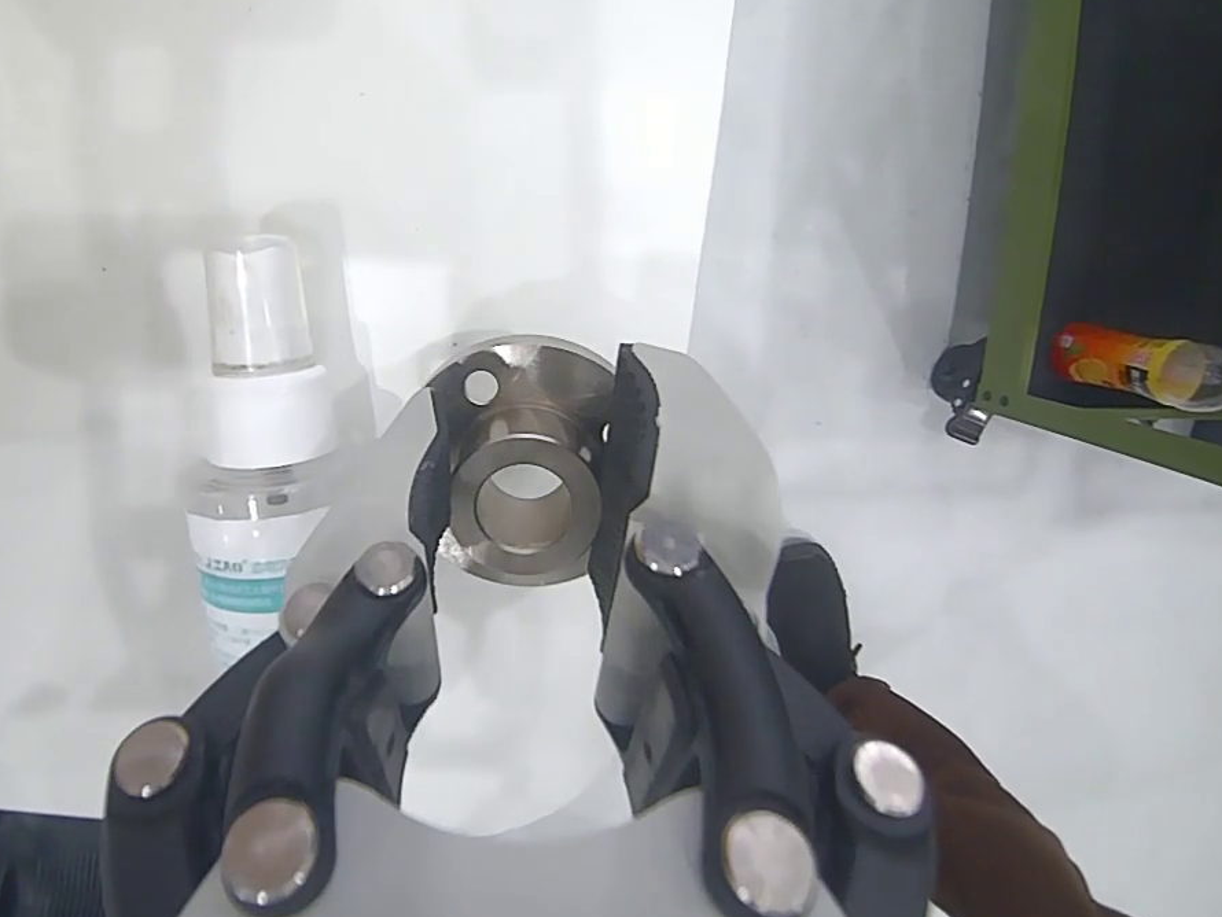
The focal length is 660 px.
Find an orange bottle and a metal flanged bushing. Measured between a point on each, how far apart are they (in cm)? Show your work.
Orange bottle: at (1171, 372), depth ~ 57.2 cm
Metal flanged bushing: at (525, 408), depth ~ 12.7 cm
Difference in the image plane ~ 61.2 cm
Depth difference = 57.2 - 12.7 = 44.5 cm
Straight-line distance = sqrt(difference in the image plane**2 + depth difference**2) = sqrt(61.2**2 + 44.5**2) = 75.7 cm
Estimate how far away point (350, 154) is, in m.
0.150
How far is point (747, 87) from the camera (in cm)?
71.3
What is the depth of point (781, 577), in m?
0.829
